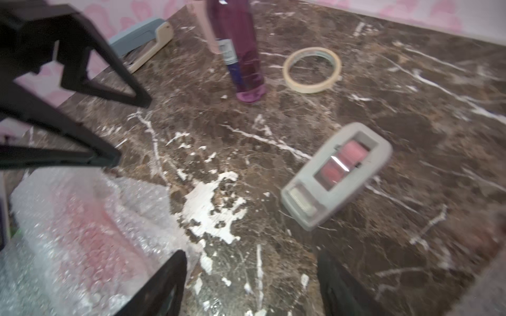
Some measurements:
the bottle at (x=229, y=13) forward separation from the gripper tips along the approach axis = 17.6cm
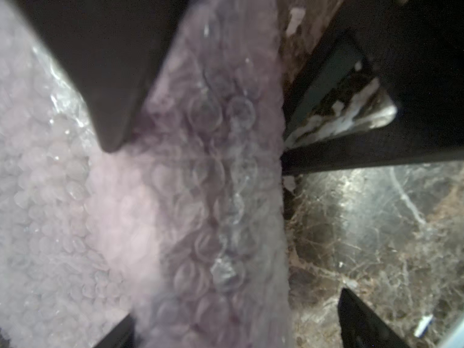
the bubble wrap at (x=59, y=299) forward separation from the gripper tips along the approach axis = 3.3cm
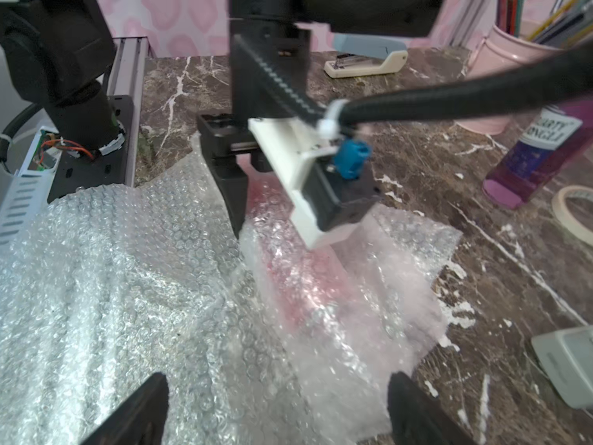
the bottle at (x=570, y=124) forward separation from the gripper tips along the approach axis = 20.3cm
